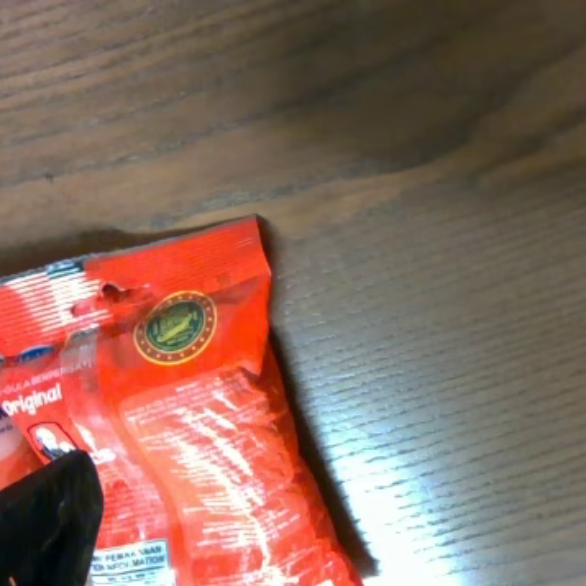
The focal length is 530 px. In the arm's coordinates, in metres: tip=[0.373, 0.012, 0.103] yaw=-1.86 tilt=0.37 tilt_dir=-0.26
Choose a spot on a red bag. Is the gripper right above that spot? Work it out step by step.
Red bag: at (115, 338)
Going straight down, the gripper lands at: (361, 366)
Offset right in the picture: about -0.084 m
Offset up in the picture: about 0.015 m
Picture right, in the arm's axes = (cos(yaw), sin(yaw)) = (cos(-1.86), sin(-1.86)) = (-0.285, -0.958)
Picture up, in the arm's axes = (-sin(yaw), cos(yaw)) = (0.958, -0.285)
Move = offset right * picture right + offset up * picture up = -0.084 * (-0.285, -0.958) + 0.015 * (0.958, -0.285) = (0.038, 0.076) m
Target = tip + move = (0.373, 0.012) + (0.038, 0.076) = (0.411, 0.088) m
Distance to move = sqrt(0.038^2 + 0.076^2) = 0.085 m
Lined up (within 0.02 m)? 0.085 >= 0.02, so no
